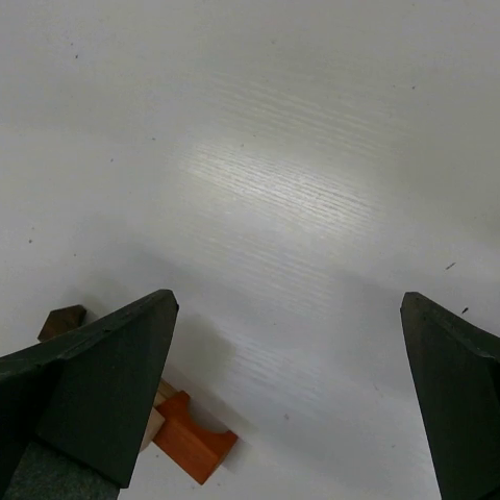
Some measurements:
The reddish-brown block near (195, 448) has a depth from the camera of 29.2 centimeters.
The left/right gap between the gripper fingers and the reddish-brown block near (195, 448) measures 7.2 centimeters left.
